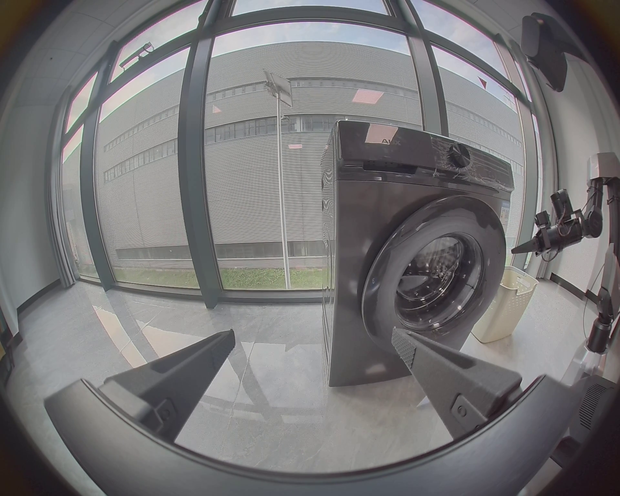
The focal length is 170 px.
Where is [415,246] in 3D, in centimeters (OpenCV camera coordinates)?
(22.0, -0.4, 31.4)

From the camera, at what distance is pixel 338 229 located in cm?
33.5

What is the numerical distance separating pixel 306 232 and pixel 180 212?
85.2 cm

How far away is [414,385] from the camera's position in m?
0.48

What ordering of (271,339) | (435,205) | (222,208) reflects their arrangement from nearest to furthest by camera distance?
1. (435,205)
2. (271,339)
3. (222,208)

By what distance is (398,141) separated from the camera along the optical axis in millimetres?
274

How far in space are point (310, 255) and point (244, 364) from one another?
694 millimetres

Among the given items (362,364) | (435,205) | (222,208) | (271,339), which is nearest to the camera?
(435,205)

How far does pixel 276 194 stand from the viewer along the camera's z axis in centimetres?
93.4

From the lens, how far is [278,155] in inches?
33.91

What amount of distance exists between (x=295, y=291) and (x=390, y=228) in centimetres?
88.4

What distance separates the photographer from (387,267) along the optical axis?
1.051ft

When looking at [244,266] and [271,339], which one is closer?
[271,339]

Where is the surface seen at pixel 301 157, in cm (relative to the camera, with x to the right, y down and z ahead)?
(-4.0, -50.3, 86.7)

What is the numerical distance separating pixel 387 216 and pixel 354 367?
1.586ft

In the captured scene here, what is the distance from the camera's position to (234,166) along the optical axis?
0.88 meters

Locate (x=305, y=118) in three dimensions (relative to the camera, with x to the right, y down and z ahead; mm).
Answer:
(-18, -727, 795)

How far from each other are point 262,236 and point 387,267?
0.82 m

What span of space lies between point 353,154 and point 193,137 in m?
0.98

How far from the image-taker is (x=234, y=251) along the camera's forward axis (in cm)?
103.7

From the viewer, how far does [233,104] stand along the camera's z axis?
29.66 inches

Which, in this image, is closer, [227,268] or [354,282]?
[354,282]
